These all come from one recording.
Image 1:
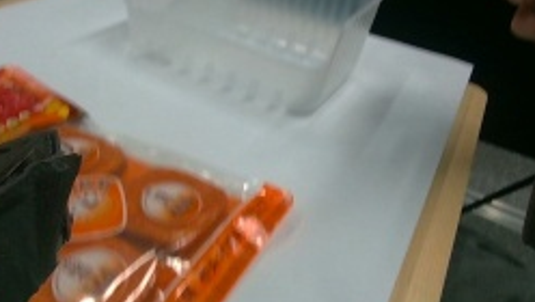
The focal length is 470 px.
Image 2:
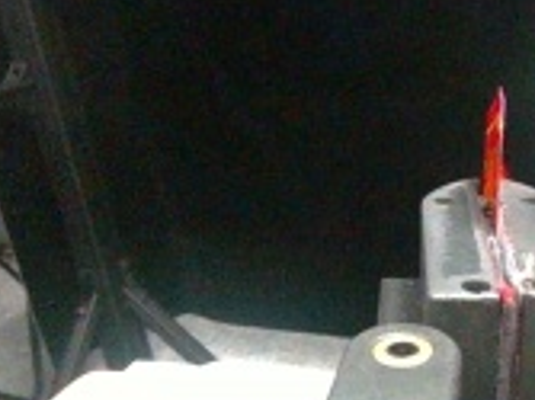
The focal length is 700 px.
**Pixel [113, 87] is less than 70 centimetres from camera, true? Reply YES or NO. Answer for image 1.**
YES

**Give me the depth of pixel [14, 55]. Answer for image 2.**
roughly 145.8 centimetres

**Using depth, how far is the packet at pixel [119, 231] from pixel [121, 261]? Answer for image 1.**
roughly 2.0 centimetres

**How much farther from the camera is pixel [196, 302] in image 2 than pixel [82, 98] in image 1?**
131.5 centimetres

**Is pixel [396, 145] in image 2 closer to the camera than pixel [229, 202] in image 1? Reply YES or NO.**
NO

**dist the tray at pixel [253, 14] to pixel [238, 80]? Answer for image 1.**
roughly 13.9 centimetres

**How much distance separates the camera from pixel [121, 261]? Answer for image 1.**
roughly 23.7 centimetres

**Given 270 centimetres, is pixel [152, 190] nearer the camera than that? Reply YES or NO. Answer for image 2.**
YES

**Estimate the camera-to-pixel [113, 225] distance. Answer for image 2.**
roughly 159.3 centimetres

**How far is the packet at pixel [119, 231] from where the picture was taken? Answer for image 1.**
roughly 25.1 centimetres

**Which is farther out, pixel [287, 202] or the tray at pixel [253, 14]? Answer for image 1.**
the tray at pixel [253, 14]

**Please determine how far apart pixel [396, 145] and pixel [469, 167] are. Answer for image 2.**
roughly 14.8 centimetres

